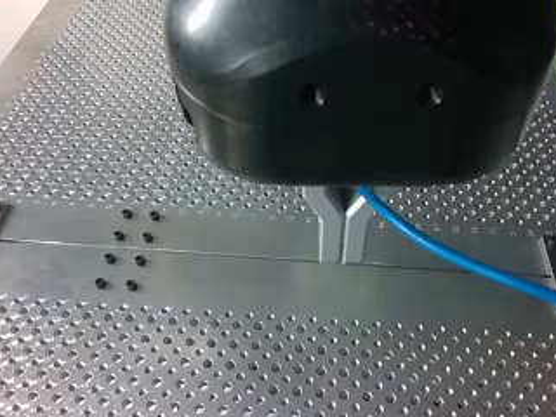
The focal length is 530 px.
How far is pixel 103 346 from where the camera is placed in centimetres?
47.8

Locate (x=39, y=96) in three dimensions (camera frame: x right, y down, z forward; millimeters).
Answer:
(-318, -149, 729)

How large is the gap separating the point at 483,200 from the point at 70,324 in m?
0.451

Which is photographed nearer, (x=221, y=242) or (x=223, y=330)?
(x=223, y=330)

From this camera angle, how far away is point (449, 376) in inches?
17.80

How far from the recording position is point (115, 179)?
24.43 inches

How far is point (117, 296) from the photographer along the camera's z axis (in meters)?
0.514

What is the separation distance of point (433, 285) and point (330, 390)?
0.497ft

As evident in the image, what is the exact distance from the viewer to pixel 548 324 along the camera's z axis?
1.592ft

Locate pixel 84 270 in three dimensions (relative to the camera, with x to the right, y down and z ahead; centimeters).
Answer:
(-19.3, 6.2, 53.6)

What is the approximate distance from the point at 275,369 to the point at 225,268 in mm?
119

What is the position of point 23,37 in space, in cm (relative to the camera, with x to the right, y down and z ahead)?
(-38.3, -25.8, 82.6)

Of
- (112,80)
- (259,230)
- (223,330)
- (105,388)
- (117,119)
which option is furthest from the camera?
(112,80)

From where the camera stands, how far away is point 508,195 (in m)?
0.597

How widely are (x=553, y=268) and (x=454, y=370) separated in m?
0.164

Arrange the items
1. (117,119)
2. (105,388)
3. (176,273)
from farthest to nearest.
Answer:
(117,119) → (176,273) → (105,388)

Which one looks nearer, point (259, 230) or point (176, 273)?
point (176, 273)

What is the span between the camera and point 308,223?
573mm

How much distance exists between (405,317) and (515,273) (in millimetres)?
125

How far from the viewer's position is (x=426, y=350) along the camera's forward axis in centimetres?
46.9

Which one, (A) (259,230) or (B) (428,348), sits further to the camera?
(A) (259,230)

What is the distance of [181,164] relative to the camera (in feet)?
2.091

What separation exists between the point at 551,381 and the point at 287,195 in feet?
1.055
